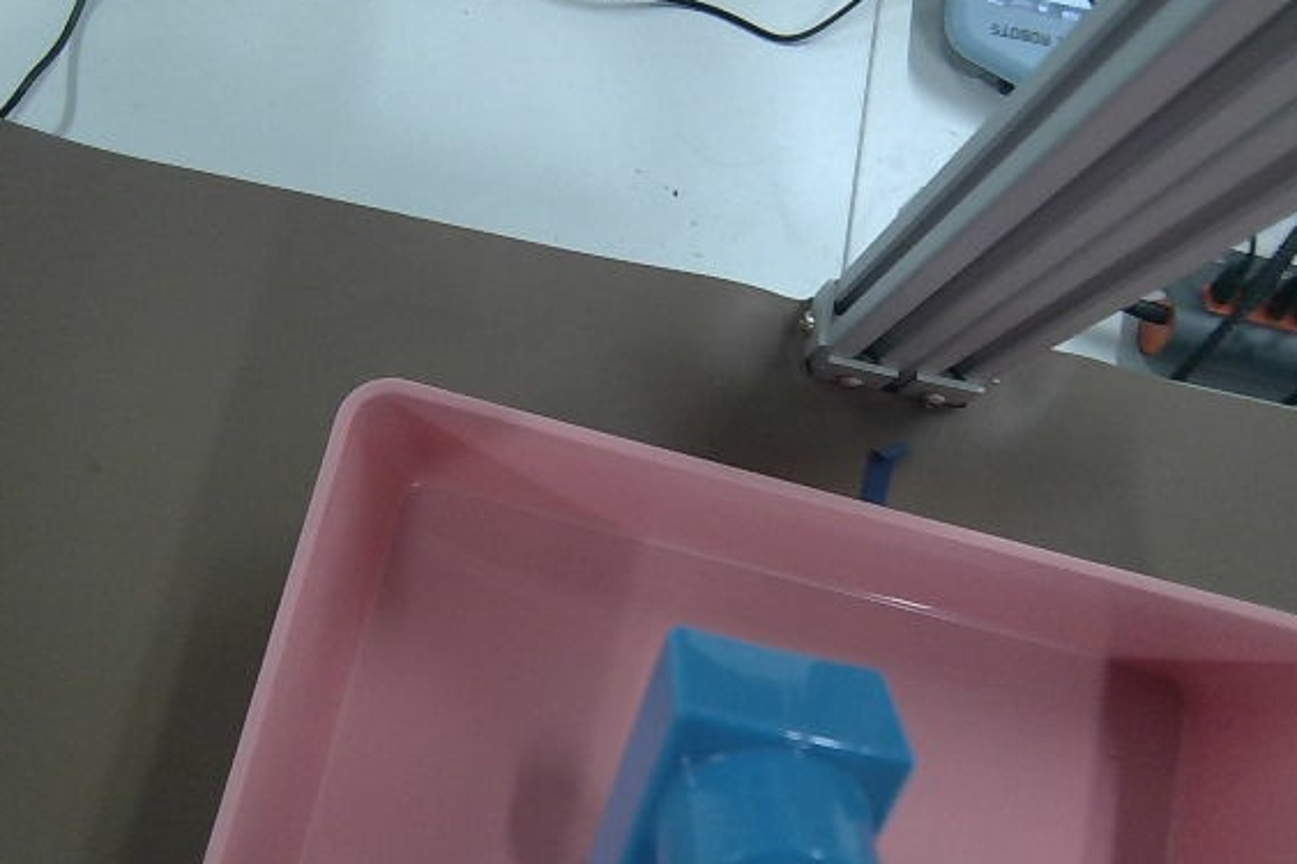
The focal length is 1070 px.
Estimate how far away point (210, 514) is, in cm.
37.8
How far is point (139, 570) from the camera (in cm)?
37.2
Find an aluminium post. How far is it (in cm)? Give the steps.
Location: (1074, 187)
Endpoints: (1021, 86), (1204, 261)
Span in the image = sqrt((1204 - 1021)^2 + (261 - 86)^2) = 253 px
Real span ≈ 6.7 cm
Distance from the camera = focal length * real span / span in the image = 1070 * 6.7 / 253 = 28.3 cm
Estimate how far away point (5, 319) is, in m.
0.383
